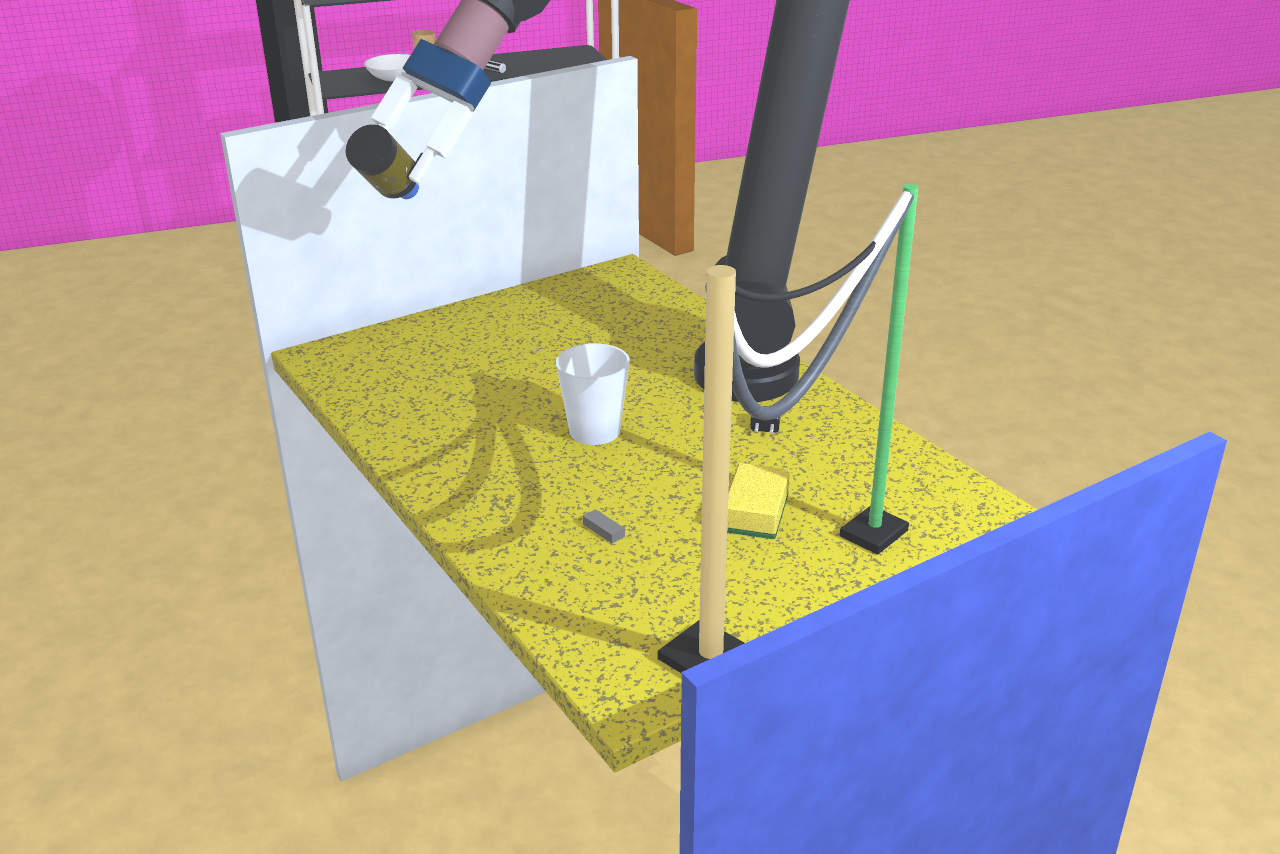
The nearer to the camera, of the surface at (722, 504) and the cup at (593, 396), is the surface at (722, 504).
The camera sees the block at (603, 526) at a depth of 1.47 metres.
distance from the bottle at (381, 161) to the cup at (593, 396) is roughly 0.38 metres
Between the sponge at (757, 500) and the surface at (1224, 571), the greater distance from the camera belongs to the surface at (1224, 571).
